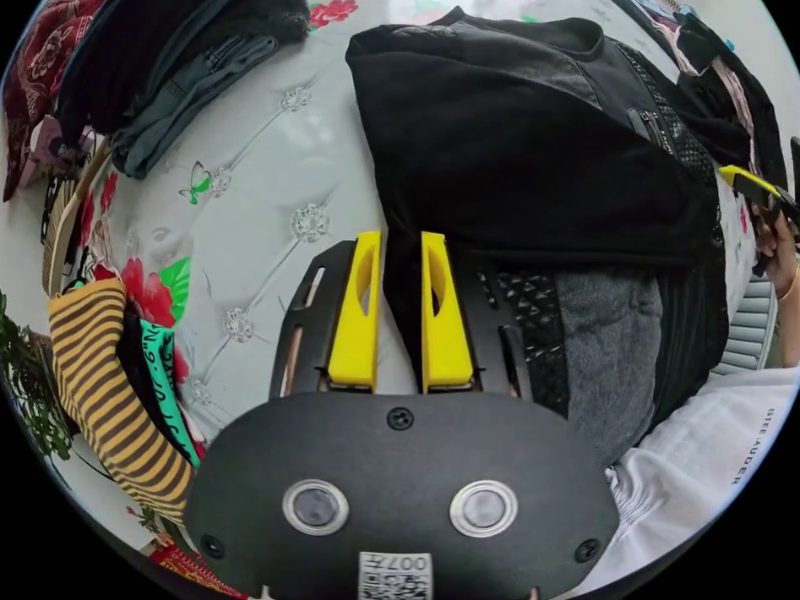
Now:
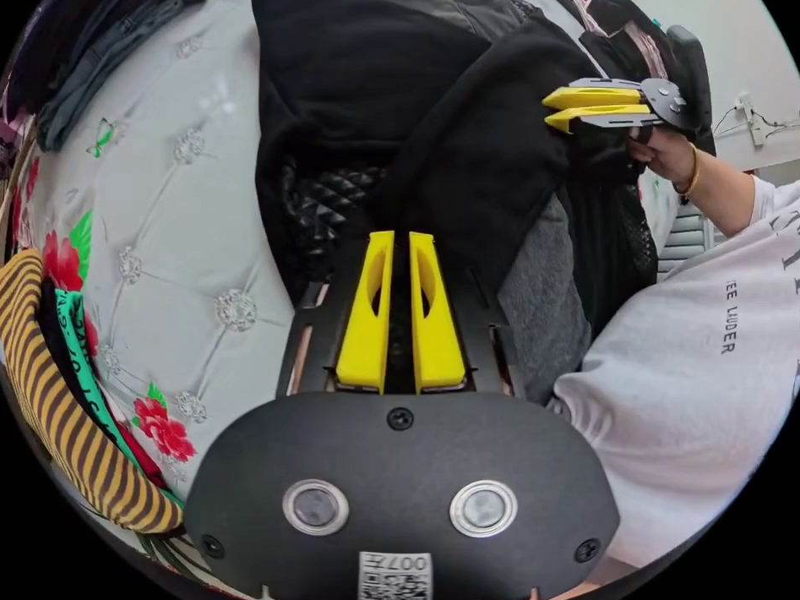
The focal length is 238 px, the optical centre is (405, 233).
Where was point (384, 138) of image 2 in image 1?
[524, 245]
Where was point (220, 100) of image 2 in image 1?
[343, 174]
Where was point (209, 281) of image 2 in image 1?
hidden
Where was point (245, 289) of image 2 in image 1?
hidden
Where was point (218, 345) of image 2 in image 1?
hidden
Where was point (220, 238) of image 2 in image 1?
hidden
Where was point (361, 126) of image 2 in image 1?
[504, 232]
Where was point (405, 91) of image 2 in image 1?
[544, 190]
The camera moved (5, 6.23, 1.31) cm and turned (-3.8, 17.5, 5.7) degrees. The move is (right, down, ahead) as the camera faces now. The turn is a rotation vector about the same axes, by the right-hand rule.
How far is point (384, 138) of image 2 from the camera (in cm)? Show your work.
Match in image 1: (524, 245)
Lens distortion: too large to triangulate
Estimated depth: about 16.9 cm
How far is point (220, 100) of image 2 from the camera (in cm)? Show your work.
Match in image 1: (343, 174)
Lens distortion: too large to triangulate
Estimated depth: about 15.1 cm
